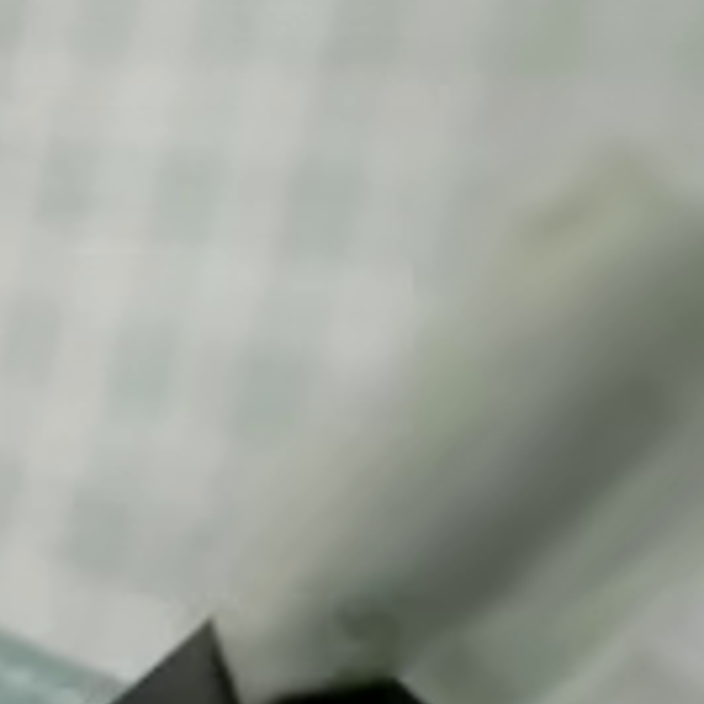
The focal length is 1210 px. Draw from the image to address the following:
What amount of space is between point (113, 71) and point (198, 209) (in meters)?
0.093

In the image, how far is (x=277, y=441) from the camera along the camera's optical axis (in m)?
0.519

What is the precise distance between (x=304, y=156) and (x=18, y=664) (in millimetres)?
285

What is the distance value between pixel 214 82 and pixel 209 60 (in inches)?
0.43

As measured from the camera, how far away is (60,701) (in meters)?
0.567

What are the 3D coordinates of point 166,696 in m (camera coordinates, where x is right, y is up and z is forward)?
(-0.023, -0.044, 0.151)

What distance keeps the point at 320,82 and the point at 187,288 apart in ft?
0.360

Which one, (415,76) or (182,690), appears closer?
(182,690)

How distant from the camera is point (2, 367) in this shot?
614mm

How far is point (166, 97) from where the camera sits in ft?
1.879

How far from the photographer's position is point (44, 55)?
620mm

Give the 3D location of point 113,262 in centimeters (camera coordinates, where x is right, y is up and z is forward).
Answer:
(-11.5, 4.4, 58.0)

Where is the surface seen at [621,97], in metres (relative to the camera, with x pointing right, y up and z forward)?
(0.097, 0.092, 0.454)

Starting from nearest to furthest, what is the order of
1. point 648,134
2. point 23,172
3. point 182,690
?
point 182,690
point 648,134
point 23,172

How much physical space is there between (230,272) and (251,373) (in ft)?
0.155

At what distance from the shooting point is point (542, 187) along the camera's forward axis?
1.531 ft

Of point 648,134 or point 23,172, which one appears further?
point 23,172

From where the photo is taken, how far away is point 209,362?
0.543 meters

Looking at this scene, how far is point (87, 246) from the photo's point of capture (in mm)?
590

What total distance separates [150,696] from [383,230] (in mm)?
365

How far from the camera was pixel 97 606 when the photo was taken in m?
0.562

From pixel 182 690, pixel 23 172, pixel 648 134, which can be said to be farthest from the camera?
pixel 23 172
